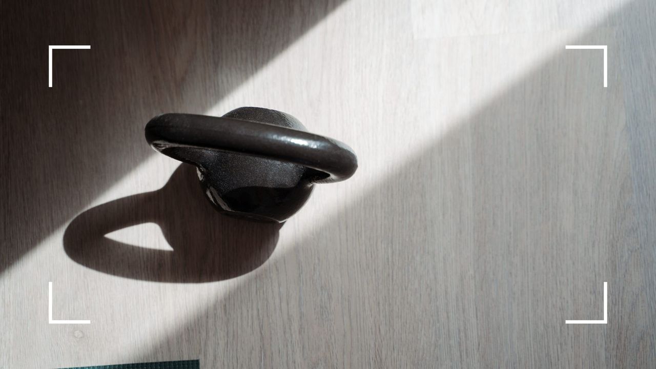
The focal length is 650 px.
<question>Distance of the black kettlebell seen at (x=252, y=158) from the lens? I need it in cm.</question>
<answer>62.1</answer>
<question>How far off is the kettlebell handle from whoever took this picture? I need it in cm.</question>
<answer>51.1</answer>
<question>What distance separates the surface at (x=549, y=128) from the camera? I need it in cm.</question>
<answer>76.5</answer>
<question>Any idea how far the kettlebell handle seen at (x=253, y=143) is from the black kettlebell seen at (x=252, y=158)? I need it in cm.</question>
<answer>11.1</answer>
<question>Determine whether the surface at (x=394, y=166) is positioned at a distance of less than 50 cm from the camera.</question>
<answer>no</answer>
<question>Determine the distance from the surface at (x=57, y=207) to the surface at (x=163, y=95). I need it in cm.</question>
<answer>17.4</answer>
